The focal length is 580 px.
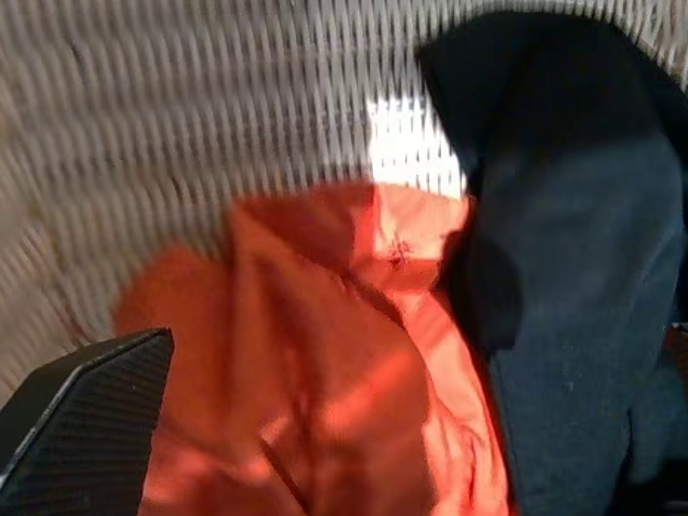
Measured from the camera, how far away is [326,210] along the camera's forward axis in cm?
19.7

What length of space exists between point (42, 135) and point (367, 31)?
10.9cm

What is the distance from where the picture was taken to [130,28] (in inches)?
7.16

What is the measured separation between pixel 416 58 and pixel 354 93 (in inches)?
0.96

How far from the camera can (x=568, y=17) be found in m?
0.198

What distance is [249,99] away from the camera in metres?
0.193

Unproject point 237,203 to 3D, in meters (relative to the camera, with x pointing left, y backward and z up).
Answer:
(0.036, -0.200, 0.019)

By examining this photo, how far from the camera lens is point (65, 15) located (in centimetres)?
17.8

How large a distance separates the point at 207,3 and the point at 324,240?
83 millimetres

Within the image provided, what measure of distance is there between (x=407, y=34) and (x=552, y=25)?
0.051m

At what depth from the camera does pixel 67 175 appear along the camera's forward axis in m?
0.191

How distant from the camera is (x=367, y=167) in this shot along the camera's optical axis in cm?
20.5

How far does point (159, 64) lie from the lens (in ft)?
0.610

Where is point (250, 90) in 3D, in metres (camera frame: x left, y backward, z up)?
(0.030, -0.192, 0.055)
